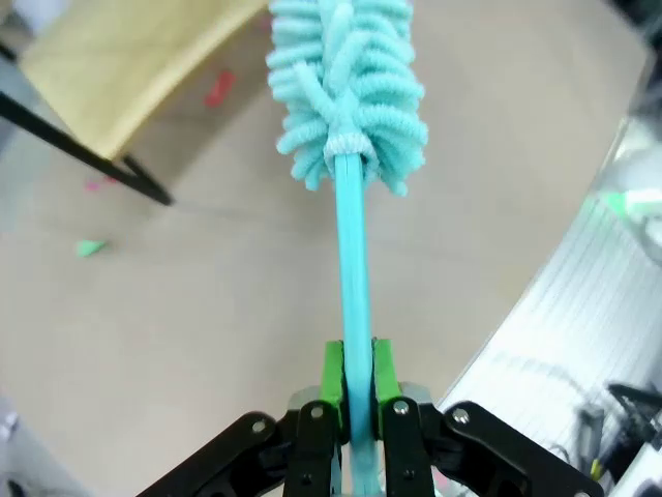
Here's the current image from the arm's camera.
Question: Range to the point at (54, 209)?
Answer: Approximately 39.6 cm

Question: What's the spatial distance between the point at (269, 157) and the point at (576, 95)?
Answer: Approximately 46.4 cm

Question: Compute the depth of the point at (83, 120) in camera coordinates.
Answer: Approximately 24.8 cm

